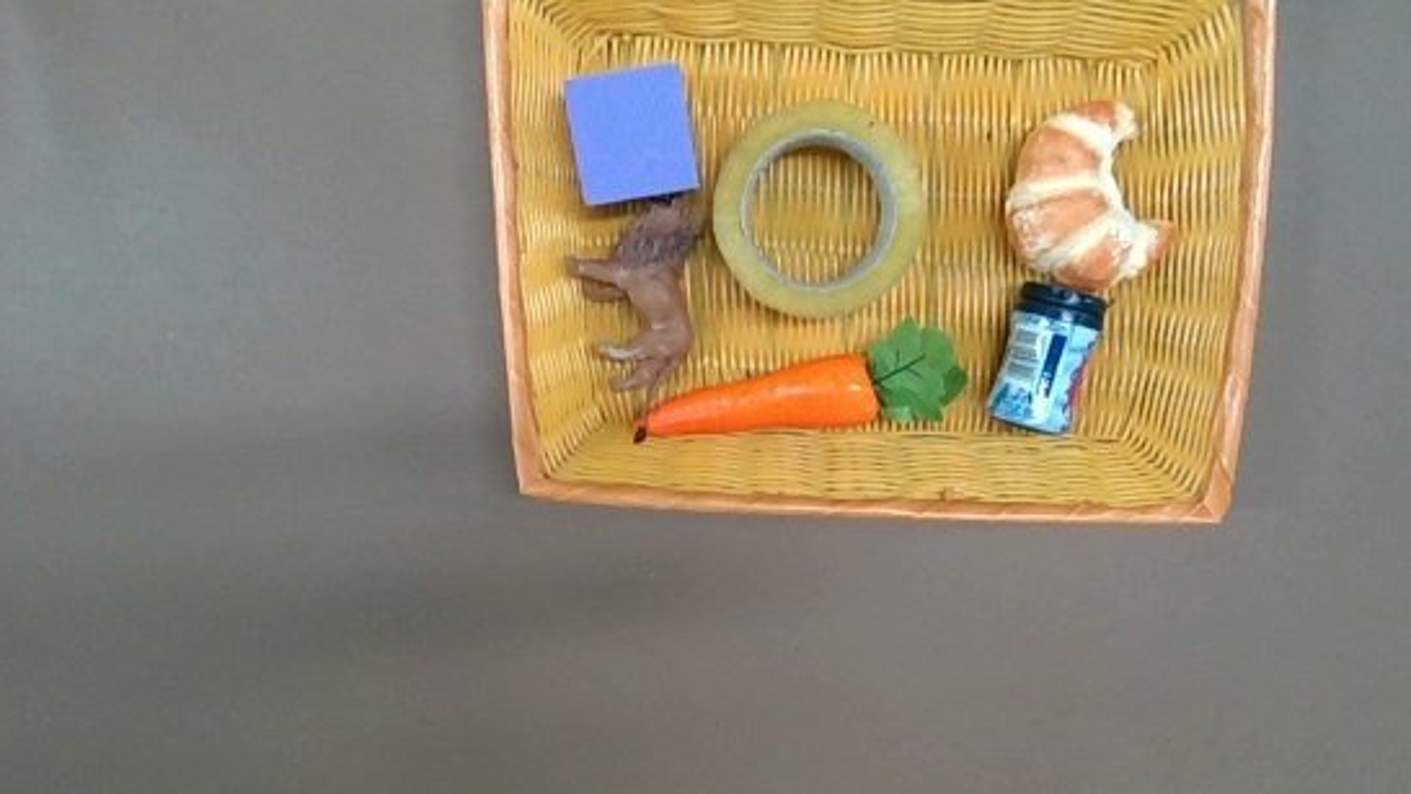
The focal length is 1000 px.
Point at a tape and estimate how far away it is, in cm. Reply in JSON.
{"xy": [817, 125], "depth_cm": 52.7}
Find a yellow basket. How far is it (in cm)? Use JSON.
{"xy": [960, 42], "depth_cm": 53.7}
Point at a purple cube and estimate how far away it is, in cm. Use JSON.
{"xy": [629, 117], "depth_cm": 49.8}
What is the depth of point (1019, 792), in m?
0.65
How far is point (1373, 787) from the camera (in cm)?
64.8
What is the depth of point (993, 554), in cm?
61.5
